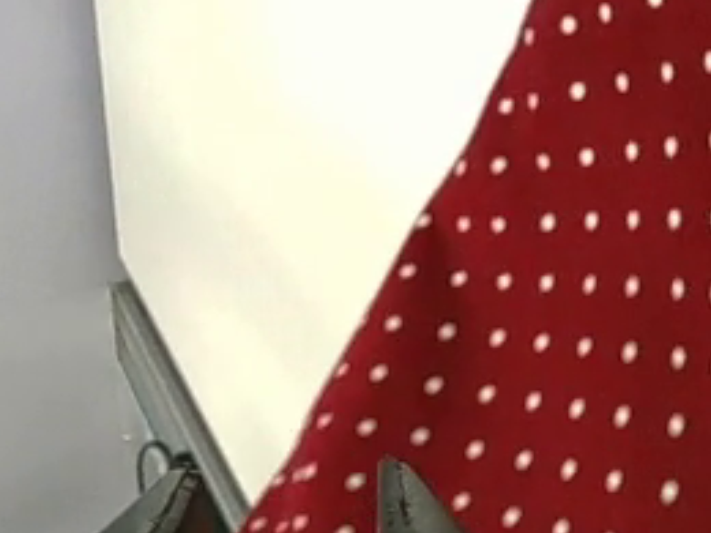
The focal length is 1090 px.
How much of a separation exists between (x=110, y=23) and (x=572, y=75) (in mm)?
516

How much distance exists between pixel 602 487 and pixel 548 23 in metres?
0.10

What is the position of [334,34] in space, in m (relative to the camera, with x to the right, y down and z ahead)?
(-0.007, -0.074, 0.351)

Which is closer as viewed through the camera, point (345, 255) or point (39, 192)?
point (345, 255)

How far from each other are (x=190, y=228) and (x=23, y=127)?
0.22 metres

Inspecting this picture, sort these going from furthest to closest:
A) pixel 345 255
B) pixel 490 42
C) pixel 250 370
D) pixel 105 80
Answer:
pixel 105 80, pixel 250 370, pixel 345 255, pixel 490 42

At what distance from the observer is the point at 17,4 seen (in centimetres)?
71.3

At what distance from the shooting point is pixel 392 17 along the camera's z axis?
311 mm

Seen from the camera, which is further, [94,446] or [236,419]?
[94,446]

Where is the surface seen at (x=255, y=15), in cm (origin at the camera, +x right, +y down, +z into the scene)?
(-3.8, -9.6, 42.1)

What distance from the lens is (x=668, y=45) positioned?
0.20 meters

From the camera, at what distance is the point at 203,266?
1.900 feet

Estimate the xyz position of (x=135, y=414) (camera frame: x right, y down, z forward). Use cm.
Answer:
(-18.4, 12.3, 89.1)

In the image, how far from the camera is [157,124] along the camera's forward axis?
62.0 cm

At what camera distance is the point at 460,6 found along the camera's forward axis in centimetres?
27.5

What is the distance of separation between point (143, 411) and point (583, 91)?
62.8 cm

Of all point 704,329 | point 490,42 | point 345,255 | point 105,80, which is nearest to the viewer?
point 704,329

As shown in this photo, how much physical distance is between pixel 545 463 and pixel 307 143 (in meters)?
0.19

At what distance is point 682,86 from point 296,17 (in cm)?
20.2

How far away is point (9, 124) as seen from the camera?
2.457ft

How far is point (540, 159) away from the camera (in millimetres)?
242

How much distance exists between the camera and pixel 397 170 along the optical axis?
32.8 cm

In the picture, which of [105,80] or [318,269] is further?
[105,80]
